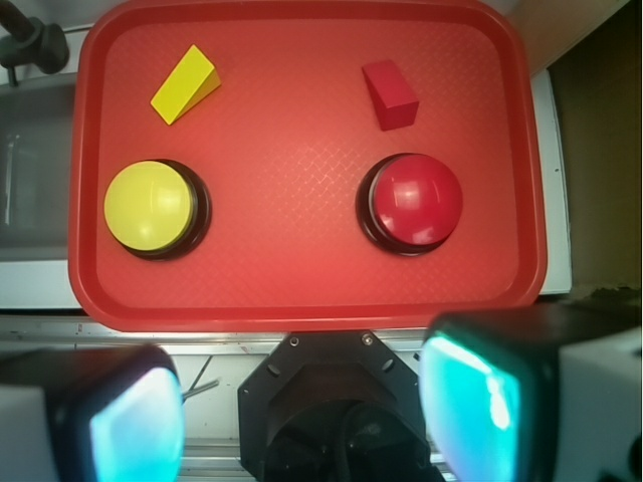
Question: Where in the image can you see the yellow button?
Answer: [152, 207]

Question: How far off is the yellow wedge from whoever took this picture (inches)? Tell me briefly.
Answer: Around 11.2 inches.

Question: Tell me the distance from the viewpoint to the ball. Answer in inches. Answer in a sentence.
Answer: I can't find the ball in this picture.

